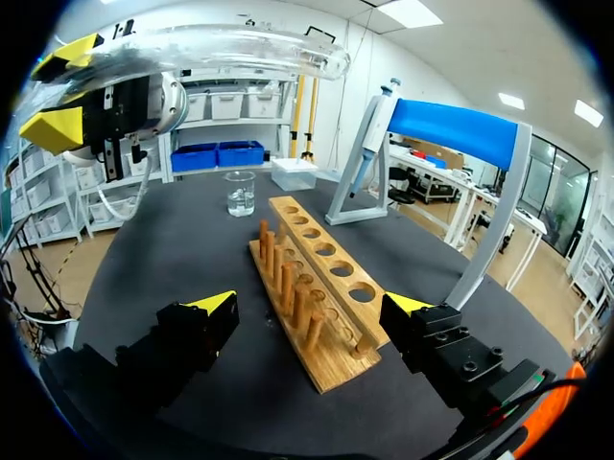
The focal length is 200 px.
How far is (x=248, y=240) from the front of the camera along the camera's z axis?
1.122ft

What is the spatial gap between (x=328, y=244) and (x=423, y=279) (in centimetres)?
19.6

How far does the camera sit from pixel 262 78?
136.8 centimetres

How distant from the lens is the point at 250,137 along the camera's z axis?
6.864 ft

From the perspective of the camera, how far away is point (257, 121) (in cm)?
153.2

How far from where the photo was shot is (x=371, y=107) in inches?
12.83

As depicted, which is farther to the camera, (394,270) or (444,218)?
(444,218)

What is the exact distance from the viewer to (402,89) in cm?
255.2

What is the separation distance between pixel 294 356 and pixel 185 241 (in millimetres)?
270

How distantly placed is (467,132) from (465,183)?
1.58m

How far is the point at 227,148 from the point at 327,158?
1335mm

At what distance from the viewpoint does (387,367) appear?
0.16 meters

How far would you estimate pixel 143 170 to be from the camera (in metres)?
1.31

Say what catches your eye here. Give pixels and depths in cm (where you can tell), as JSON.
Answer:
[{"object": "glass beaker", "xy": [241, 192]}, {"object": "tube", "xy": [222, 50]}, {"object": "rack", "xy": [317, 288], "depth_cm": 24.0}]

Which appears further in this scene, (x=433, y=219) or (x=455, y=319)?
(x=433, y=219)

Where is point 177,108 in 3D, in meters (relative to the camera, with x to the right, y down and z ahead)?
(-0.171, -0.146, 0.184)

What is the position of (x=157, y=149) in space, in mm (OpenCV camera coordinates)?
(-1478, -710, 1442)

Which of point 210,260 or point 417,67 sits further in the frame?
point 417,67
